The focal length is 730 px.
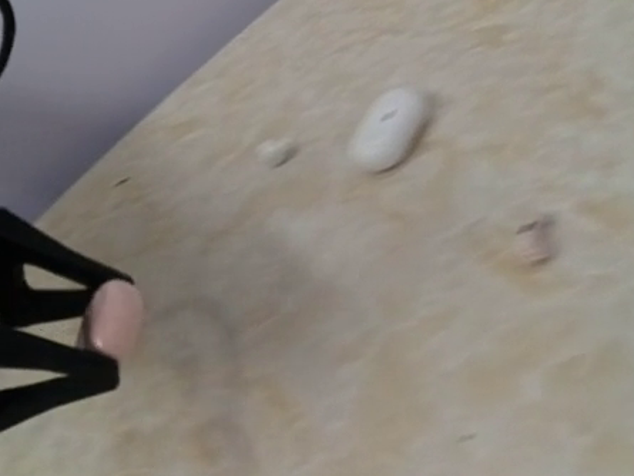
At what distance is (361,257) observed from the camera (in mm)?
432

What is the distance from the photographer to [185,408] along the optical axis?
434 mm

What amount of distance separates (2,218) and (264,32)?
0.457 meters

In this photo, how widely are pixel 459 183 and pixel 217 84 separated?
363 millimetres

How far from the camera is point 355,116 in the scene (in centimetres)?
53.4

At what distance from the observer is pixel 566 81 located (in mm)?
430

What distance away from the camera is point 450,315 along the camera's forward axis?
1.201 ft

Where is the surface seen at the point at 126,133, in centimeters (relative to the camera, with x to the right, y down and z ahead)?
(-21.8, -11.9, 81.5)

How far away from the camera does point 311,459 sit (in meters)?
0.357

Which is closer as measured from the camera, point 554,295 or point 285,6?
point 554,295

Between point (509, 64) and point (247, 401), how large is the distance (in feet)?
0.906

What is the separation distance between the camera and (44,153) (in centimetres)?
78.2

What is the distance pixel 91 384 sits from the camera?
304 millimetres

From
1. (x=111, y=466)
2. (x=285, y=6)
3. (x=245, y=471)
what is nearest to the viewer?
(x=245, y=471)

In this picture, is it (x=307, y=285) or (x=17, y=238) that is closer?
(x=17, y=238)

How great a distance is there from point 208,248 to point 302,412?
0.615ft

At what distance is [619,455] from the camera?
270 mm

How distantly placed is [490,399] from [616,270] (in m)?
0.086

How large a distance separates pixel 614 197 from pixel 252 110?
36.1 cm

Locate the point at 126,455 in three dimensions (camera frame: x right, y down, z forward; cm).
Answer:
(-12.0, 13.5, 43.8)

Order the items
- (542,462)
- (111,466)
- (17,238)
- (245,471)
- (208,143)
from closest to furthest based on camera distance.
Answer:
(542,462) → (17,238) → (245,471) → (111,466) → (208,143)

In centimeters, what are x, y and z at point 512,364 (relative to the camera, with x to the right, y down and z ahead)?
(9.0, 5.9, 32.7)

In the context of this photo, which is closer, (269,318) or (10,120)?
(269,318)
